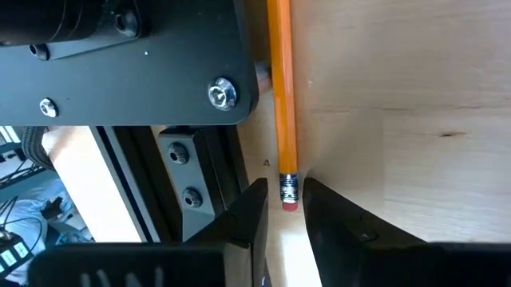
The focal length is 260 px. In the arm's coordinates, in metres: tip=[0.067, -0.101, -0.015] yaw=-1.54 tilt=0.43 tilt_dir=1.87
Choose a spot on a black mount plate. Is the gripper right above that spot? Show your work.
Black mount plate: pixel (120, 72)
Going straight down, the gripper lands at: (281, 191)
Error right in the picture ≈ -0.057 m
Error up in the picture ≈ 0.049 m
Picture right, in the arm's axes = (cos(yaw), sin(yaw)) = (cos(-1.54), sin(-1.54)) = (0.031, -1.000)
Picture up, in the arm's axes = (-sin(yaw), cos(yaw)) = (1.000, 0.031)
Move = error right × picture right + error up × picture up = -0.057 × (0.031, -1.000) + 0.049 × (1.000, 0.031) = (0.047, 0.059) m
Goal = tip + move = (0.067, -0.101) + (0.047, 0.059) = (0.114, -0.042) m
Distance to move = √(0.047² + 0.059²) = 0.075 m
Lined up (within 0.02 m)? 0.075 ≥ 0.02, so no
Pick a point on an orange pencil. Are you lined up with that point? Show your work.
Orange pencil: pixel (281, 88)
Going straight down, the gripper lands at: (281, 191)
Error right in the picture ≈ -0.002 m
Error up in the picture ≈ 0.044 m
Picture right, in the arm's axes = (cos(yaw), sin(yaw)) = (cos(-1.54), sin(-1.54)) = (0.031, -1.000)
Picture up, in the arm's axes = (-sin(yaw), cos(yaw)) = (1.000, 0.031)
Move = error right × picture right + error up × picture up = -0.002 × (0.031, -1.000) + 0.044 × (1.000, 0.031) = (0.044, 0.003) m
Goal = tip + move = (0.067, -0.101) + (0.044, 0.003) = (0.111, -0.098) m
Distance to move = √(0.044² + 0.003²) = 0.044 m
Lined up (within 0.02 m)? 0.044 ≥ 0.02, so no
